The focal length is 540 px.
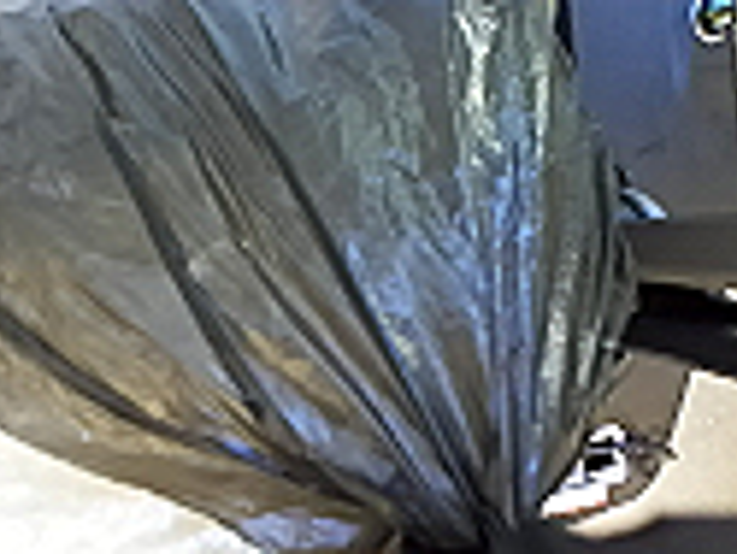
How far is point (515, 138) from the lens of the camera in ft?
0.476

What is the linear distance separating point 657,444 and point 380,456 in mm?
512

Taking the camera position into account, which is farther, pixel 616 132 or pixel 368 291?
pixel 616 132

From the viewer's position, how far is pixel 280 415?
0.440 feet

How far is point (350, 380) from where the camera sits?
0.429 ft

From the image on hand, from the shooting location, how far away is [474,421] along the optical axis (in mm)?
127

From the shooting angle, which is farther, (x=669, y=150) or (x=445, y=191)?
(x=669, y=150)

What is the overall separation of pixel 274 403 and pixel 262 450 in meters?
0.013

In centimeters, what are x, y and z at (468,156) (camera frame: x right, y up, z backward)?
(2.6, 3.2, -14.2)

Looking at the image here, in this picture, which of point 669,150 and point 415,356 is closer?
point 415,356

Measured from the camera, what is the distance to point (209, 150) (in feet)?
0.497

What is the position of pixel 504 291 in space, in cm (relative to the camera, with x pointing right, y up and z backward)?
(3.4, -0.4, -13.4)

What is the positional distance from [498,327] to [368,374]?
0.034m

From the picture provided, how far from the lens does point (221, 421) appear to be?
0.139 meters

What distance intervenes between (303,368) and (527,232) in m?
0.067

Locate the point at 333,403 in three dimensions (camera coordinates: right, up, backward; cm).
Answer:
(-0.9, -3.1, -13.1)

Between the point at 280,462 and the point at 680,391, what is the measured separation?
535 mm

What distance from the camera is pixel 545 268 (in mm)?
139

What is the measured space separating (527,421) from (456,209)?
0.055 metres

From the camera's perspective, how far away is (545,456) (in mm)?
131

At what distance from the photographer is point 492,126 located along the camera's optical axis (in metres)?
0.144
